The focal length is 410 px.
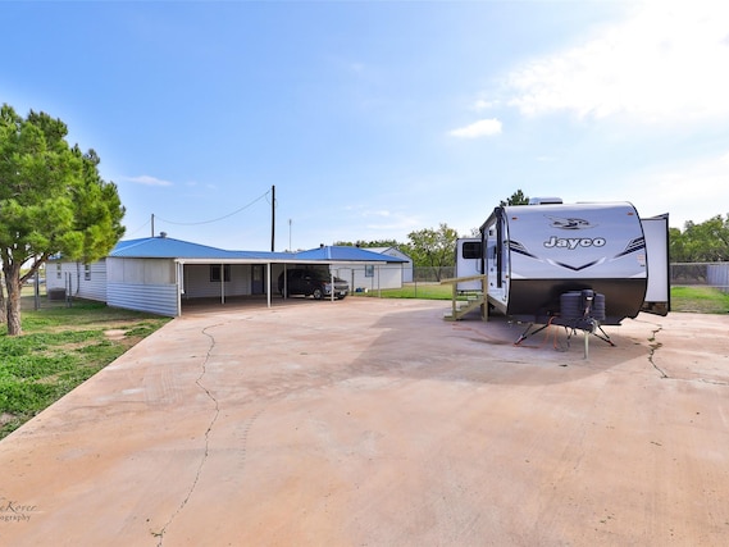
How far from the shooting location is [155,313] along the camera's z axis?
14.8m

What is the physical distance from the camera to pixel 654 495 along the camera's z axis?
295 cm

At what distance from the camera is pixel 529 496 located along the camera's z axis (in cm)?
289

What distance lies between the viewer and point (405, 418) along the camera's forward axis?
4340 mm

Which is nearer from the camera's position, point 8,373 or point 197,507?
point 197,507

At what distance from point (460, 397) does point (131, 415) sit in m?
3.82

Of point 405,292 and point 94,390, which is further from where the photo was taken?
point 405,292

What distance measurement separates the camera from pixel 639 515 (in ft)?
8.86

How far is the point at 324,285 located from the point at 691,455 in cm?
1696

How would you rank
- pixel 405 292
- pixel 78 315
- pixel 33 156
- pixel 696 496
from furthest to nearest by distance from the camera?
pixel 405 292 > pixel 78 315 > pixel 33 156 > pixel 696 496

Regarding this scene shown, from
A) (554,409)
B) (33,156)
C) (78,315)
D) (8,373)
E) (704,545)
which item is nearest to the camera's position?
(704,545)

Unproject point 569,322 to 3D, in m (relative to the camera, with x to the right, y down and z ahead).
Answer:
(3.84, 0.92, 7.81)

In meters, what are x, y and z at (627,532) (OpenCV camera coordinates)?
(1.58, 1.57, 2.52)

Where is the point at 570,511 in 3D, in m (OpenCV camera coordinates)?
(1.34, 1.56, 2.72)

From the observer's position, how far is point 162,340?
9.22m

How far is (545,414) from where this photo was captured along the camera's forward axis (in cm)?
449

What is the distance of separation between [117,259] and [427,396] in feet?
56.1

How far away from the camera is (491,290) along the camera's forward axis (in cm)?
1123

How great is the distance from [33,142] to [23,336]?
4.40m

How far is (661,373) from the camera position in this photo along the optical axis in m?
6.23

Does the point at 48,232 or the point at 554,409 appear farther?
the point at 48,232

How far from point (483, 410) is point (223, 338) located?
6.56 metres

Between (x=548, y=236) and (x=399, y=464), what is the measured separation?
6.27 meters
